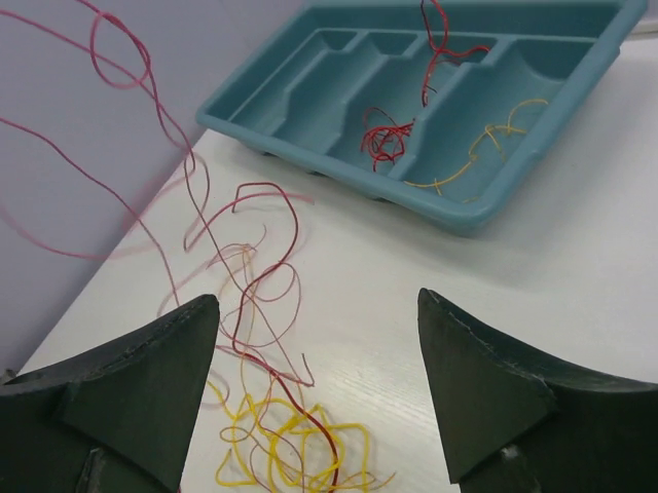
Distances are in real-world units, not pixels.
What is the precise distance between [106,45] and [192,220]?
319mm

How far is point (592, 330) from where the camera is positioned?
32.0 cm

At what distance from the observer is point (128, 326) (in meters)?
0.571

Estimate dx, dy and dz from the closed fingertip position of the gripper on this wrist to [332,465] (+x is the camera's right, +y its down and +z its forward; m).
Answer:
(0.007, 0.167, 0.198)

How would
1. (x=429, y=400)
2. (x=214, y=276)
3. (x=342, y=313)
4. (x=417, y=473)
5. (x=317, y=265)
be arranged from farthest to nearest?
(x=214, y=276) → (x=317, y=265) → (x=342, y=313) → (x=429, y=400) → (x=417, y=473)

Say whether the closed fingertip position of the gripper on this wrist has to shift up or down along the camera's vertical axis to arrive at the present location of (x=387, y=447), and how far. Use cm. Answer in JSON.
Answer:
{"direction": "down", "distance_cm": 14.7}

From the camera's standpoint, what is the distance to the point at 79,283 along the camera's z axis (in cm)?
69.6

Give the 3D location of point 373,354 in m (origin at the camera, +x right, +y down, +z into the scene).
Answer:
(0.041, 0.101, 0.389)

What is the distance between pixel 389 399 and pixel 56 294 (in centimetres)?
60.1

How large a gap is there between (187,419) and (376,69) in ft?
1.633

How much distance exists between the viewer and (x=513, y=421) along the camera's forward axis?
0.071 meters

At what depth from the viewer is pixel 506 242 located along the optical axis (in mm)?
394

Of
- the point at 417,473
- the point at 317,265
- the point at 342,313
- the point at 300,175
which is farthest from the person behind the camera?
the point at 300,175

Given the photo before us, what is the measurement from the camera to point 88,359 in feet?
0.283

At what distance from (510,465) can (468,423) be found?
0.073 ft

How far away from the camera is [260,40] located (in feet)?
2.717

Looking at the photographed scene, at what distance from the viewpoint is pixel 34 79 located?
588mm

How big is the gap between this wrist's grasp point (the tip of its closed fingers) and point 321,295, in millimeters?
308

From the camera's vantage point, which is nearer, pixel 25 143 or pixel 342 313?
pixel 342 313

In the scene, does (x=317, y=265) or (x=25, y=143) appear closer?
(x=317, y=265)

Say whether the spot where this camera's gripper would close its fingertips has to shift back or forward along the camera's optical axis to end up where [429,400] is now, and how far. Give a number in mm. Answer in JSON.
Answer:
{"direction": "forward", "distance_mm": 196}

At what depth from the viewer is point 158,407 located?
0.319 ft

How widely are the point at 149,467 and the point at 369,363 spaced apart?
1.014 ft

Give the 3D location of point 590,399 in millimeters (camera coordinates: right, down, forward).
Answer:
(32, 19, 50)

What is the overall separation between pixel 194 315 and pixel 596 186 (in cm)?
40.4

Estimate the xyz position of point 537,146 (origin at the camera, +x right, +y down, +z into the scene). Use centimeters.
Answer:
(16.7, -8.3, 32.6)
